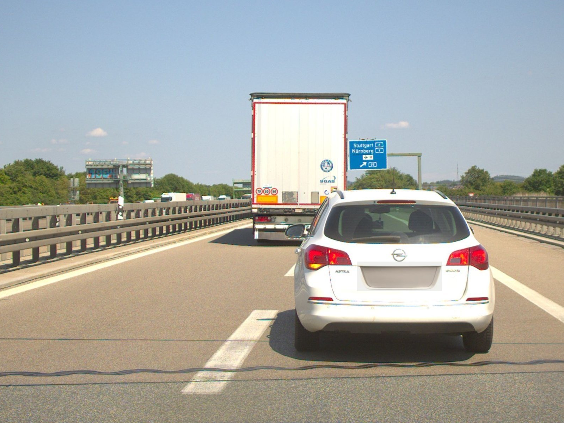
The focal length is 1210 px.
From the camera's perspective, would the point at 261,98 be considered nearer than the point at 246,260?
No

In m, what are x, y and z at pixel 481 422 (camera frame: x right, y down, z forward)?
(1.29, 1.35, 7.82)

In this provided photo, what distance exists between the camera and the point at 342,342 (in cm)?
949

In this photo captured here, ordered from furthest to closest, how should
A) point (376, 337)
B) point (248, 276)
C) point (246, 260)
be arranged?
1. point (246, 260)
2. point (248, 276)
3. point (376, 337)

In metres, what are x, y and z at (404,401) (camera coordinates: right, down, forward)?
(0.86, 1.33, 8.50)

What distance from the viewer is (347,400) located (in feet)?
28.6

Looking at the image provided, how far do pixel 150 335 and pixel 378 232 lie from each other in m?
3.73

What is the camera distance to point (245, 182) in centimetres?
3119

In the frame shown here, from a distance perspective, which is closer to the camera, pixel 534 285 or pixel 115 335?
pixel 115 335

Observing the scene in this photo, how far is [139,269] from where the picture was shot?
22.0m

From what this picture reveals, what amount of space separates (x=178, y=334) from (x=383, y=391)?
378 centimetres

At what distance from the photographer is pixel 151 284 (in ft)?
61.1

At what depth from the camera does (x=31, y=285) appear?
60.6 feet

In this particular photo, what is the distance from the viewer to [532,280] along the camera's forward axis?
64.1 feet

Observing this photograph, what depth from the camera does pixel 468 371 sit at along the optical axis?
31.8 ft

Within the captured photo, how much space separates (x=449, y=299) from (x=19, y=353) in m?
4.07

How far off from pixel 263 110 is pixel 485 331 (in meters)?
22.3

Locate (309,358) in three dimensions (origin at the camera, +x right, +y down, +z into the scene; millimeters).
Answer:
(224, 1200, 9906)

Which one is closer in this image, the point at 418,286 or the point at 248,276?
the point at 418,286

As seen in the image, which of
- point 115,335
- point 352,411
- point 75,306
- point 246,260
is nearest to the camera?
point 352,411

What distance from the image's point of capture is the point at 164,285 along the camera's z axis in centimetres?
1856

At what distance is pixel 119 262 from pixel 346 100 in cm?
924

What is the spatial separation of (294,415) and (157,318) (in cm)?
620
